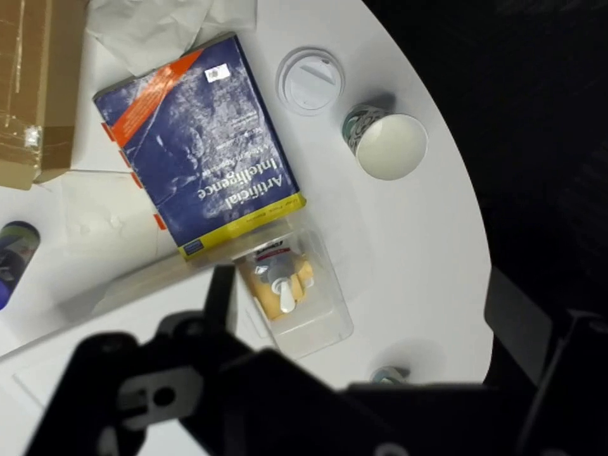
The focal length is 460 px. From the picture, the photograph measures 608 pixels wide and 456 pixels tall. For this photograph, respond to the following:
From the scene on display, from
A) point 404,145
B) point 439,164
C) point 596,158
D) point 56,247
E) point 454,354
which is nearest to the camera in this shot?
point 404,145

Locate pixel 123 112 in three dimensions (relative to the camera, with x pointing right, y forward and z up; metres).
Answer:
(-0.211, 0.530, 0.135)

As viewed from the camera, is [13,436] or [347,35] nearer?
[347,35]

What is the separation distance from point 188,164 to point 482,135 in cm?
131.4

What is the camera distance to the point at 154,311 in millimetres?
596

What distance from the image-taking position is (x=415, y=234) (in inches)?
29.57

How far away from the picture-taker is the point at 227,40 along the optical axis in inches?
20.75

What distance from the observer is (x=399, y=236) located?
74.7 centimetres

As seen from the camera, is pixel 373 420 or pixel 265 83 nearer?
pixel 373 420

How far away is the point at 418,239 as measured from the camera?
2.485ft

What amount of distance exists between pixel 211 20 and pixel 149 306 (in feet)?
1.18

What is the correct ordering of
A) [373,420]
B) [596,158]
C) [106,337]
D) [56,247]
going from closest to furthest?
[373,420] → [106,337] → [56,247] → [596,158]

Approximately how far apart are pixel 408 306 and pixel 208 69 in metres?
0.52

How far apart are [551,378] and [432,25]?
1.52 m

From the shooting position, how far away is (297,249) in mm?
619

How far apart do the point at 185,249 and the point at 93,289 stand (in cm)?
17.8

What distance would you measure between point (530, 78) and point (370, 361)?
1.20 metres

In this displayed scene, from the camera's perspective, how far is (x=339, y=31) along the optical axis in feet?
1.92

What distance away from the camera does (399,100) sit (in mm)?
646

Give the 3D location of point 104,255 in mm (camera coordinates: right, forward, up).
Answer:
(-292, 661, -40)

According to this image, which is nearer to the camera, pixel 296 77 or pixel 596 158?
pixel 296 77

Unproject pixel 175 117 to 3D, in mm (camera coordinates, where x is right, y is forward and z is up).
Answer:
(-154, 548, 132)

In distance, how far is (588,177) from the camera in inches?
70.65
